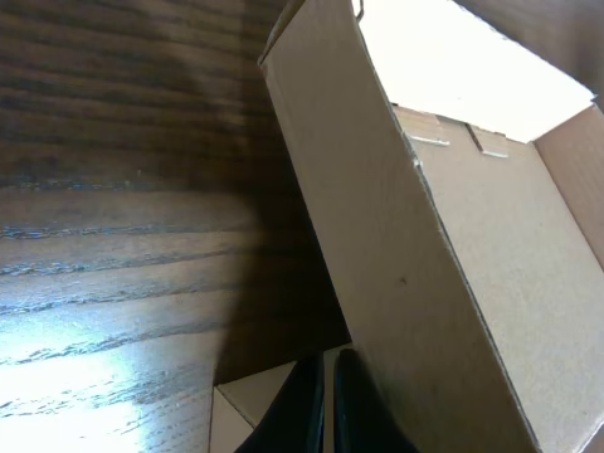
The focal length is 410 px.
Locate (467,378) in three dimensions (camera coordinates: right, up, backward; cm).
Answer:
(3.2, -2.9, -7.7)

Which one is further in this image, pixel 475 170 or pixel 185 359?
pixel 475 170

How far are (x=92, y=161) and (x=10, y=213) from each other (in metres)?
0.022

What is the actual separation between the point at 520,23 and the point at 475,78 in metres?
0.123

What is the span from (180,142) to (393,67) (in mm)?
74

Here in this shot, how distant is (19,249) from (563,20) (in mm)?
342

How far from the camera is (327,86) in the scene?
0.328 ft

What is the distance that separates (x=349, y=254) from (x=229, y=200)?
0.056m

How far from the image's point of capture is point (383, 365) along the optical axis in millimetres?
91

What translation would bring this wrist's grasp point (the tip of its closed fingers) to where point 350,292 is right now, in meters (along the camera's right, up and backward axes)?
(0.007, 0.018, -0.004)

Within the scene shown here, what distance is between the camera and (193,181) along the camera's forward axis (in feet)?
0.426

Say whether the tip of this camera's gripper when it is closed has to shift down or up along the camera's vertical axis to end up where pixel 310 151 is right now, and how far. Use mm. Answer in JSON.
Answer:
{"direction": "up", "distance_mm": 53}

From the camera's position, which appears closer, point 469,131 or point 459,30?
point 459,30

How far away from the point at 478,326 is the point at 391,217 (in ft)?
0.094

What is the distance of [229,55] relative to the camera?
0.423 feet

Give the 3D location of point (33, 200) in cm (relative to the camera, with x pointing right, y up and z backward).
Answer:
(-6.6, 0.6, -10.5)

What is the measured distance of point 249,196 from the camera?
14.4 cm

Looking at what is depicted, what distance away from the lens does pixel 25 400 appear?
11.3 cm

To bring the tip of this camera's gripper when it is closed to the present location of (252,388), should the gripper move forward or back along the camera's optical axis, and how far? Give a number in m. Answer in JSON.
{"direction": "forward", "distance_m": 0.057}

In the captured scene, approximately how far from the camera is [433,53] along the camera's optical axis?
0.451ft

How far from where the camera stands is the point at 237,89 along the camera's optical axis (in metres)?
0.133

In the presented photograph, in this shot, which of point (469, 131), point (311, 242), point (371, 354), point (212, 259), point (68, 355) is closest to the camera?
point (371, 354)

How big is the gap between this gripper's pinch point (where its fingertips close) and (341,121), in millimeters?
59

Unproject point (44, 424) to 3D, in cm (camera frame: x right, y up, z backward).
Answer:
(-7.2, -5.5, -11.7)

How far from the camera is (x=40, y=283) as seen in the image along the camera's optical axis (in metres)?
0.110

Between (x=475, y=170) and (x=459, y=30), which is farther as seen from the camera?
(x=475, y=170)

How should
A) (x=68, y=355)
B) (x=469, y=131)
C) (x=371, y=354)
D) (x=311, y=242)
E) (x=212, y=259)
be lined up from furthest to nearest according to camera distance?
(x=469, y=131), (x=311, y=242), (x=212, y=259), (x=68, y=355), (x=371, y=354)
